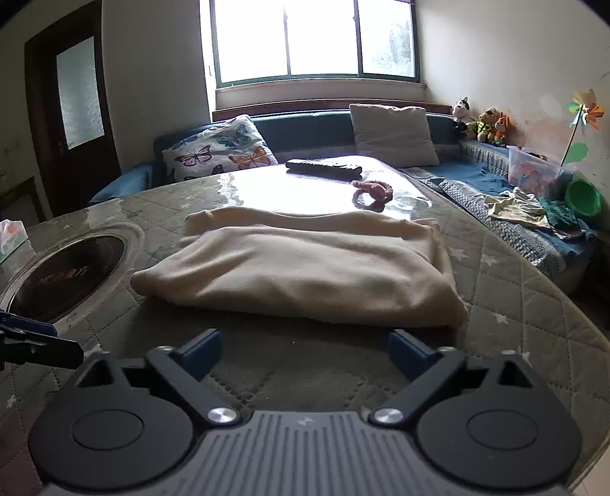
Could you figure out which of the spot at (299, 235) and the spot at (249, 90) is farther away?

spot at (249, 90)

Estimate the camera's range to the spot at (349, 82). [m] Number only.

2.281

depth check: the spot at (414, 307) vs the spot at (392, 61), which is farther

spot at (392, 61)

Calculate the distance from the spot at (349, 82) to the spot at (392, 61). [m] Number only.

0.629

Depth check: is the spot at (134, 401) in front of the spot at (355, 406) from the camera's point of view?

yep

